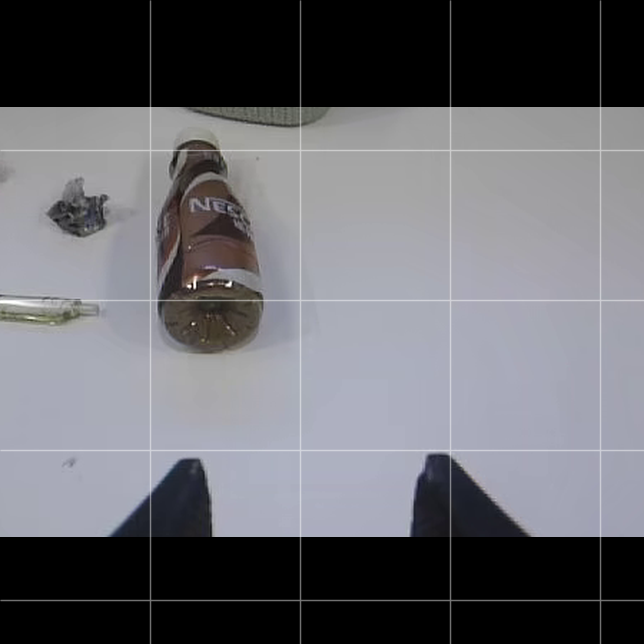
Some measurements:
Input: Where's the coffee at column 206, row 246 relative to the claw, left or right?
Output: left
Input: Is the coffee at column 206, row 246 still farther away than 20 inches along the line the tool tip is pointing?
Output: no
